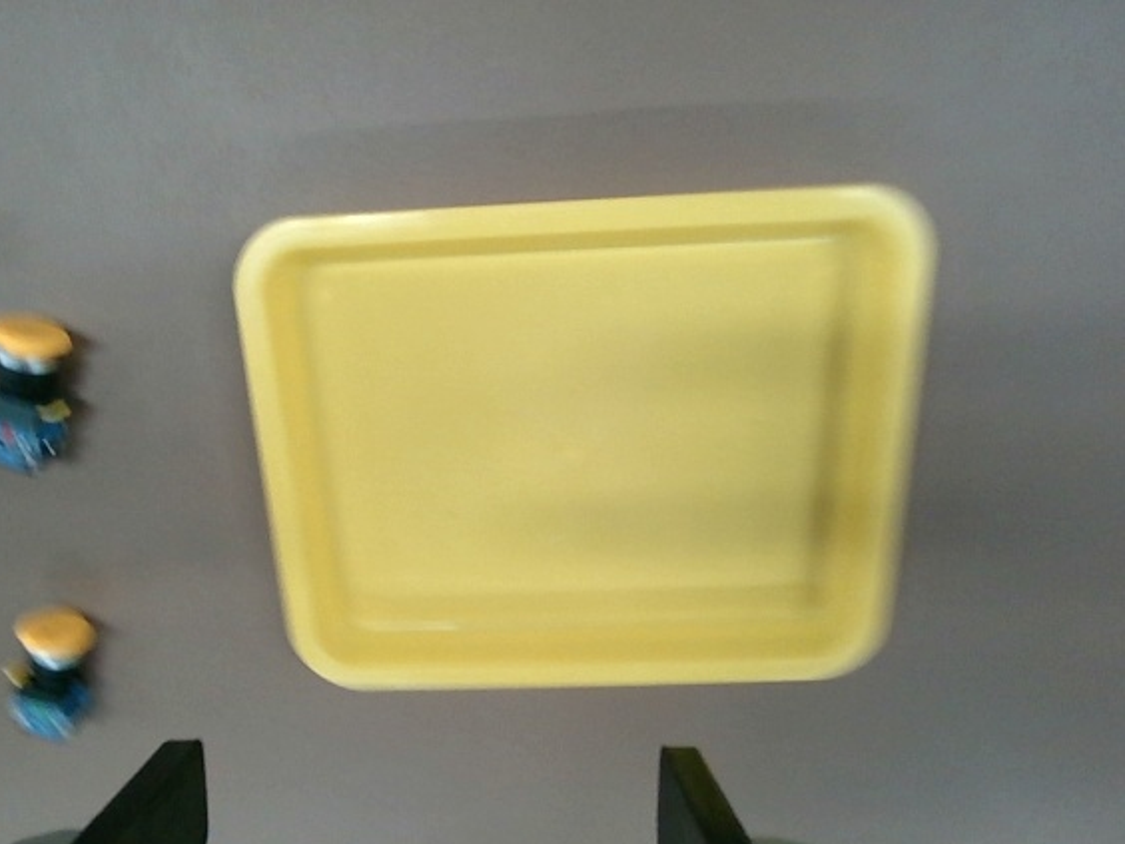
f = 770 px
Imagine arms parked at each side of the frame. Which arm, left or right, would need to stretch more to reach the orange-yellow cap located at (x=32, y=338)?
=> right
If the photo were flipped vertically, which side would the orange-yellow cap located at (x=32, y=338) be on, right or left?
=> left
